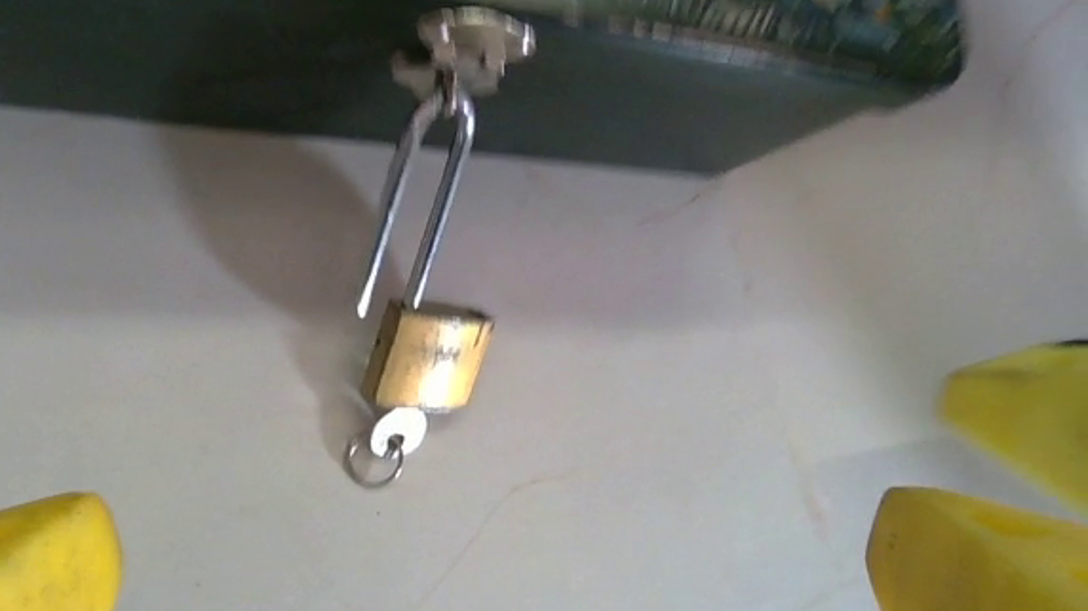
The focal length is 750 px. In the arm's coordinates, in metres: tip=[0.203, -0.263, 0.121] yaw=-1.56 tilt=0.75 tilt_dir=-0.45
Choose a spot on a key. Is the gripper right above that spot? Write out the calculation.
Key: at (388, 444)
Where the gripper would land: (333, 470)
Error right in the image ≈ 0.014 m
Error up in the image ≈ 0.006 m
Image right, in the arm's axes = (cos(yaw), sin(yaw)) = (cos(-1.56), sin(-1.56)) = (0.011, -1.000)
Image up, in the arm's axes = (-sin(yaw), cos(yaw)) = (1.000, 0.011)
Move = error right × image right + error up × image up = 0.014 × (0.011, -1.000) + 0.006 × (1.000, 0.011) = (0.006, -0.014) m
Goal = tip + move = (0.203, -0.263) + (0.006, -0.014) = (0.209, -0.277) m
Distance to move = √(0.006² + (-0.014)²) = 0.015 m
Lined up (within 0.02 m)? 0.015 < 0.02, so yes
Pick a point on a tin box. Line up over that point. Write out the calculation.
Tin box: at (156, 25)
Where the gripper would land: (333, 470)
Error right in the image ≈ -0.047 m
Error up in the image ≈ 0.087 m
Image right, in the arm's axes = (cos(yaw), sin(yaw)) = (cos(-1.56), sin(-1.56)) = (0.011, -1.000)
Image up, in the arm's axes = (-sin(yaw), cos(yaw)) = (1.000, 0.011)
Move = error right × image right + error up × image up = -0.047 × (0.011, -1.000) + 0.087 × (1.000, 0.011) = (0.086, 0.048) m
Goal = tip + move = (0.203, -0.263) + (0.086, 0.048) = (0.289, -0.215) m
Distance to move = √(0.086² + 0.048²) = 0.098 m
Lined up before the move (within 0.02 m)? 0.098 ≥ 0.02, so no
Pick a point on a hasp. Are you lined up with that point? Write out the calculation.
Hasp: at (465, 35)
Where the gripper would land: (333, 470)
Error right in the image ≈ 0.008 m
Error up in the image ≈ 0.085 m
Image right, in the arm's axes = (cos(yaw), sin(yaw)) = (cos(-1.56), sin(-1.56)) = (0.011, -1.000)
Image up, in the arm's axes = (-sin(yaw), cos(yaw)) = (1.000, 0.011)
Move = error right × image right + error up × image up = 0.008 × (0.011, -1.000) + 0.085 × (1.000, 0.011) = (0.085, -0.007) m
Goal = tip + move = (0.203, -0.263) + (0.085, -0.007) = (0.288, -0.270) m
Distance to move = √(0.085² + (-0.007)²) = 0.085 m
Lined up (within 0.02 m)? 0.085 ≥ 0.02, so no
